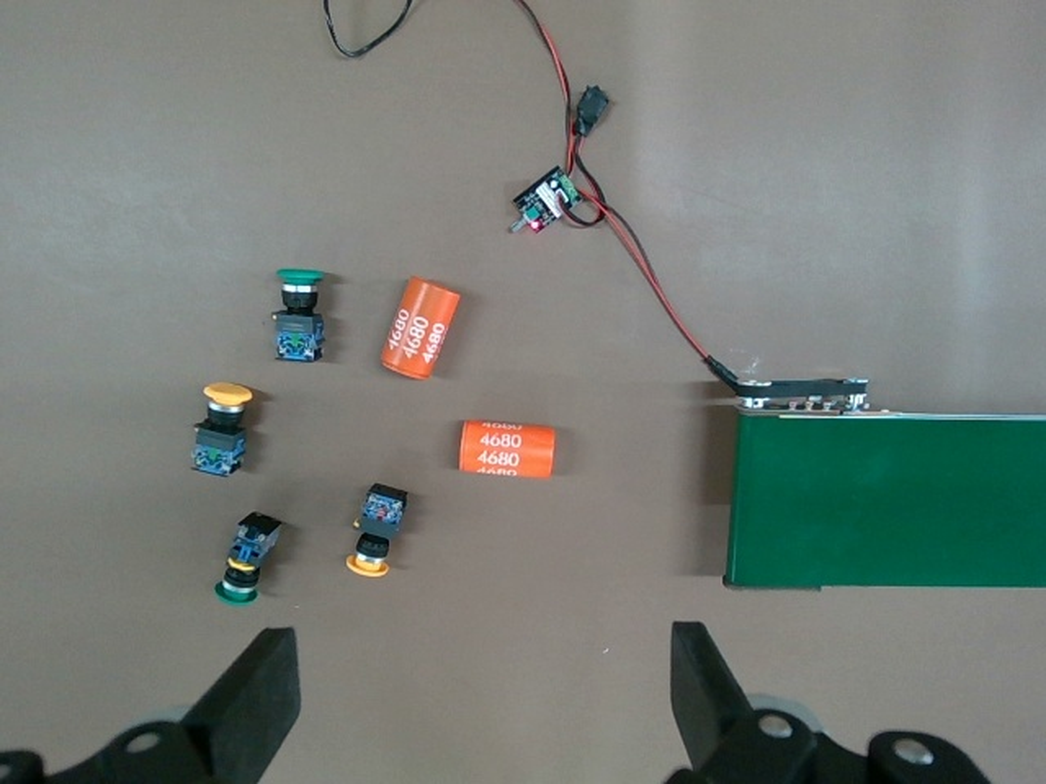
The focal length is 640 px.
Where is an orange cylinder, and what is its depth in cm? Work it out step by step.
Position in the image: (419, 327)
Opposite edges: (402, 372), (435, 285)
Apparent span = √((435 − 402)² + (372 − 285)²) = 93 px
Real span ≈ 7.8 cm
Distance from the camera = focal length × real span / apparent span = 640 × 7.8 / 93 = 53.7 cm
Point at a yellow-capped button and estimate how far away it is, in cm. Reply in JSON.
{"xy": [226, 392], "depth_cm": 55.2}
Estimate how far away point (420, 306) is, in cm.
52.7
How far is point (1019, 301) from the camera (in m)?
0.572
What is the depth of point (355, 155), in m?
0.545
